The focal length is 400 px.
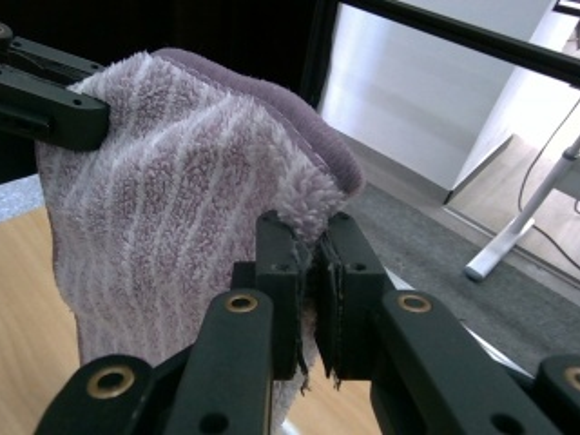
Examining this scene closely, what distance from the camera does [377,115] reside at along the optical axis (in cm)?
174.7

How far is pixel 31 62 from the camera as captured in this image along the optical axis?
146 mm

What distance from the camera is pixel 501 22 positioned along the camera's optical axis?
1.29 metres

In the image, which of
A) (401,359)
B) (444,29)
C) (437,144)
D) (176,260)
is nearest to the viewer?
(401,359)

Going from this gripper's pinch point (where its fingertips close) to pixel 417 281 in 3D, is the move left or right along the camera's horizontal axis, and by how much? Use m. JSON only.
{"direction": "right", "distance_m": 0.437}

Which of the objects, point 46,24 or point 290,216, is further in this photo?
point 46,24

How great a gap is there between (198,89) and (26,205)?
1571mm

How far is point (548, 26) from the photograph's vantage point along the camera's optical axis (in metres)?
1.30

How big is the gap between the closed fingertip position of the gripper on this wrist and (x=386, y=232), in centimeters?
148.4

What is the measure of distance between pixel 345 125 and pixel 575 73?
1.12 m

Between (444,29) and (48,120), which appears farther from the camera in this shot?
(444,29)

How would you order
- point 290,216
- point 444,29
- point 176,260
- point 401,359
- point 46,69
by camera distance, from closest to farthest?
point 401,359
point 290,216
point 176,260
point 46,69
point 444,29

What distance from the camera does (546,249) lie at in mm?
1622

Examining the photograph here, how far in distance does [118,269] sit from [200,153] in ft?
0.22

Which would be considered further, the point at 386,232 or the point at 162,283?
the point at 386,232

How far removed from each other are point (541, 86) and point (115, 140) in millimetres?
2327

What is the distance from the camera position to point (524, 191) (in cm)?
186.4

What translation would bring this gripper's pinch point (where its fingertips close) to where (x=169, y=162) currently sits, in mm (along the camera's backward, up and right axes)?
(-7, 23, -39)

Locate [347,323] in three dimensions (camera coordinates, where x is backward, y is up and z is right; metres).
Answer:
(-0.077, -0.021, 0.011)

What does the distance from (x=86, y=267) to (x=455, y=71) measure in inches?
61.17

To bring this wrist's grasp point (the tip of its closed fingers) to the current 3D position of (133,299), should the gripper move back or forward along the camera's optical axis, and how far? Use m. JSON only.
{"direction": "forward", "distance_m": 0.036}

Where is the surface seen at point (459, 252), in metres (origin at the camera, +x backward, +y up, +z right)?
(-1.524, -0.134, 0.638)

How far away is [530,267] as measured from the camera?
1530mm

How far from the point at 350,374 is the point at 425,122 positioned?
1.68m

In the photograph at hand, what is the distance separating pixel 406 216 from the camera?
163.9 cm

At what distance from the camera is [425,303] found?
0.235 feet

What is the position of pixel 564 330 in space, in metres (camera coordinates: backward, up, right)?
(-1.334, -0.371, 0.896)
